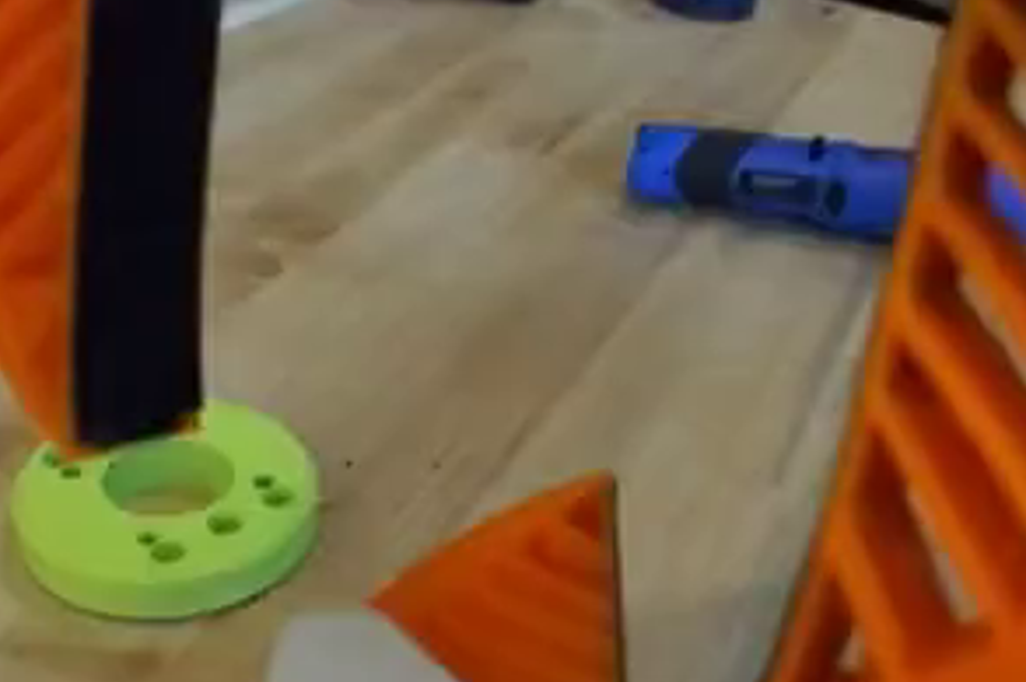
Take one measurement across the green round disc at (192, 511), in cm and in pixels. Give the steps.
True size ~ 8.5 cm
Endpoints: (25, 555), (316, 479)
Apparent size = sqrt((316 - 25)**2 + (555 - 479)**2) = 301 px
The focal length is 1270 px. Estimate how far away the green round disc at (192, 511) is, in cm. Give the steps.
Depth = focal length * true size / apparent size = 1270 * 8.5 / 301 = 35.9 cm
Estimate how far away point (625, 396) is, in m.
0.49
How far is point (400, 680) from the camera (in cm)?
11.4
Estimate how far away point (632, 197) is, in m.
0.63
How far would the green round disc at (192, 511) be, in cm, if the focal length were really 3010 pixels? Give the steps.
Depth = focal length * true size / apparent size = 3010 * 8.5 / 301 = 85.0 cm
